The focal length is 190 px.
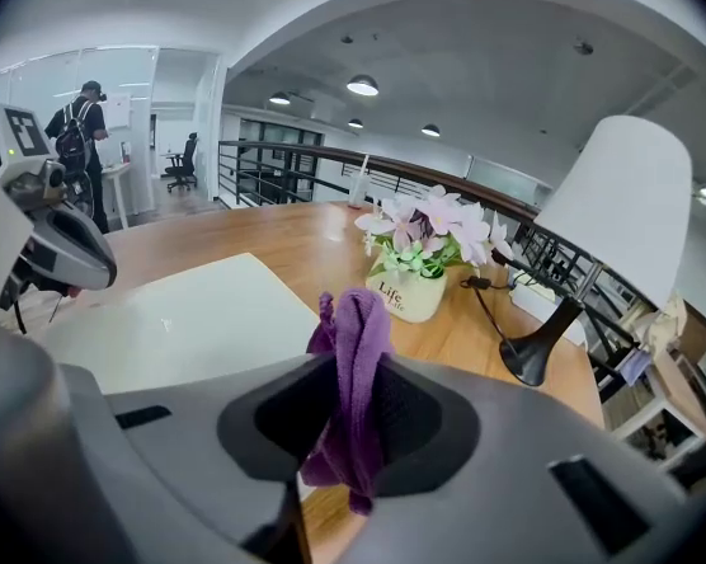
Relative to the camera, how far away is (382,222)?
22.5cm

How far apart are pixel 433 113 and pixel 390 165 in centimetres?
489.9

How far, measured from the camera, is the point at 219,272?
0.20 m

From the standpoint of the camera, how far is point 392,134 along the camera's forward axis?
16.154 feet

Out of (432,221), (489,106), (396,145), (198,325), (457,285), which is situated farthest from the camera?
(396,145)

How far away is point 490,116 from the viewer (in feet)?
8.98

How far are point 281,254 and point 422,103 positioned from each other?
18.311 feet

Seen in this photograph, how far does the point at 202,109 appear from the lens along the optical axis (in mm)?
2042

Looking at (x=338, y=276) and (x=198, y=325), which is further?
(x=338, y=276)

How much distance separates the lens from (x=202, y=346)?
0.433 ft

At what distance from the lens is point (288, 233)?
0.46m

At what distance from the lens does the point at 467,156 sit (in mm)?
4097

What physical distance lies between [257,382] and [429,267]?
192 mm

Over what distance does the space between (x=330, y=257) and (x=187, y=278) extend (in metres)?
0.27

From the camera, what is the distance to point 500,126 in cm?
281.3

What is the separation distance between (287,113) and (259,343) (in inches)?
254.76

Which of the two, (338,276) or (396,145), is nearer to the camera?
(338,276)

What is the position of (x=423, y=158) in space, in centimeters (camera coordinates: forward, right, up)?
(482.3, 211.7, 364.0)

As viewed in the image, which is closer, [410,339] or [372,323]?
[372,323]

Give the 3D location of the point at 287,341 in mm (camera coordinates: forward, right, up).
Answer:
(158, -56, -51)

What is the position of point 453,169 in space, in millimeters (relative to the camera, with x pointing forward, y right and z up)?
(4530, 2892, 3138)

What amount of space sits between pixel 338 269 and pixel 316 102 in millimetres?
6507

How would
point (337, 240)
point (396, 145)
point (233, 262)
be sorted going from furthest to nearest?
point (396, 145) > point (337, 240) > point (233, 262)
